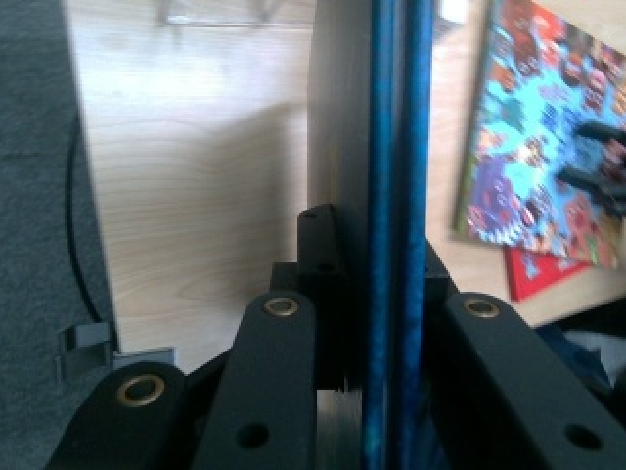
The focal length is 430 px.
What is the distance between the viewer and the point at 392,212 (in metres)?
0.070

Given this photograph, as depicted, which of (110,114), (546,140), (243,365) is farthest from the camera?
(546,140)

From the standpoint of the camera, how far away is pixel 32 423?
2.786ft

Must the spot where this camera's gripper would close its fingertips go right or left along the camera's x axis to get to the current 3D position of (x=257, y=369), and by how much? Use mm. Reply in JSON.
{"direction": "left", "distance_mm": 17}

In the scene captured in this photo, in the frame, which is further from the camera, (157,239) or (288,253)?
(288,253)

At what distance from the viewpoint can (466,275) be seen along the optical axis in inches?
17.99

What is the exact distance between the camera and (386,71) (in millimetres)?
66

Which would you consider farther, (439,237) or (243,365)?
(439,237)

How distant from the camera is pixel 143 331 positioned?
321 millimetres

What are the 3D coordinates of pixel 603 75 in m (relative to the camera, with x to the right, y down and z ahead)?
(0.345, -0.190, 0.502)

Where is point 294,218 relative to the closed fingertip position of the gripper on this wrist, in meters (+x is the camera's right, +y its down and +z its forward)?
(-0.025, -0.016, 0.256)

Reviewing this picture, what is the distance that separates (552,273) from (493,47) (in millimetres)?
266

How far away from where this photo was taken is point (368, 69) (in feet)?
0.224

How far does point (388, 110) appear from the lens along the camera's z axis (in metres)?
0.067

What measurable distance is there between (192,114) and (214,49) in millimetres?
54

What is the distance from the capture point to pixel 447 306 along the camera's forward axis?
76mm

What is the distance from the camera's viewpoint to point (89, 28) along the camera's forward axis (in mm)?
292

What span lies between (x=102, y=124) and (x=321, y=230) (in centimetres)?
25.7

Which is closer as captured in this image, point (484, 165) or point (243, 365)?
point (243, 365)

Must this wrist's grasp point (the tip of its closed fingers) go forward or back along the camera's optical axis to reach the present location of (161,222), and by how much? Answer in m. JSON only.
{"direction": "forward", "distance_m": 0.210}

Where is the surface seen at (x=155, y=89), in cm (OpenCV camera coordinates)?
(-11.7, -10.8, 31.3)

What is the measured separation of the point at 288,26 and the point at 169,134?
0.447 feet

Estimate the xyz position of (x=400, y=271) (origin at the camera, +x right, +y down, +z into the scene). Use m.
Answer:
(0.014, 0.006, 0.070)

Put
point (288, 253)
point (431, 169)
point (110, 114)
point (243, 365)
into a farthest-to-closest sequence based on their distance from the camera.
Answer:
1. point (431, 169)
2. point (288, 253)
3. point (110, 114)
4. point (243, 365)

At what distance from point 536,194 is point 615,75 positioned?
0.197 m

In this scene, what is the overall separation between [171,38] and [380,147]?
30.4cm

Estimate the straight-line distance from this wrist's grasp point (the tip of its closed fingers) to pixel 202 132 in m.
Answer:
0.251
